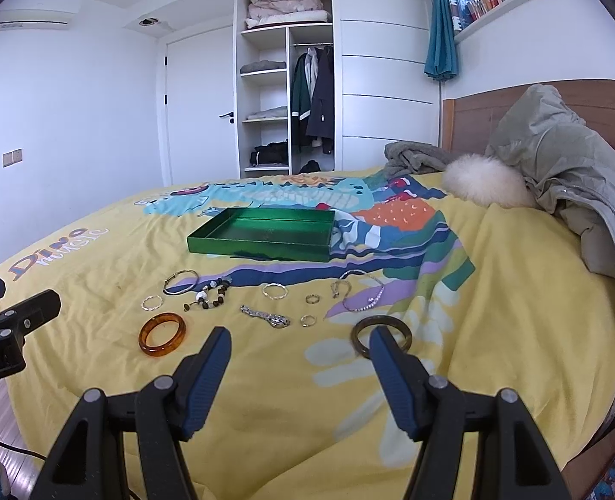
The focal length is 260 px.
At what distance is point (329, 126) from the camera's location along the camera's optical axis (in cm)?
166.9

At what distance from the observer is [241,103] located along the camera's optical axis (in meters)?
1.715

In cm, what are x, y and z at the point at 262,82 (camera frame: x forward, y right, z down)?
(186.1, -36.7, -141.2)

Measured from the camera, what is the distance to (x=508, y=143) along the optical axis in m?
0.398

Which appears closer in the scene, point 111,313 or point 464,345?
point 464,345

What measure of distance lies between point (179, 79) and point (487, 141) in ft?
8.954

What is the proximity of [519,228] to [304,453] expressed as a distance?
1.423 feet

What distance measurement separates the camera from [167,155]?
2426 mm

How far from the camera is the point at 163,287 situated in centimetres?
41.8

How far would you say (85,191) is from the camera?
1511 millimetres

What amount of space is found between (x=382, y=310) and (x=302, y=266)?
0.179m

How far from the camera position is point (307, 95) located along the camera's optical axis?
1.666 meters

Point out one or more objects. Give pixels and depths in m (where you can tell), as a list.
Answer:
- dark brown bangle [355,333]
- grey-green jacket [570,173]
- open wardrobe [287,79]
- fluffy white pillow [484,181]: 0.476 m
- wooden headboard [468,117]: 1.036 m
- grey blanket [415,155]: 0.912 m

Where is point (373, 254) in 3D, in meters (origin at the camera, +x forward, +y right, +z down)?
(0.486, 0.124, 0.008)

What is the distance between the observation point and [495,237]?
1.045 ft

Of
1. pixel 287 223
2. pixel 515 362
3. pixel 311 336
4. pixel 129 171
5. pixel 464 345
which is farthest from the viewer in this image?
pixel 129 171

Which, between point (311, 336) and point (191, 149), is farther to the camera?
point (191, 149)

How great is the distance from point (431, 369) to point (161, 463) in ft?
0.887
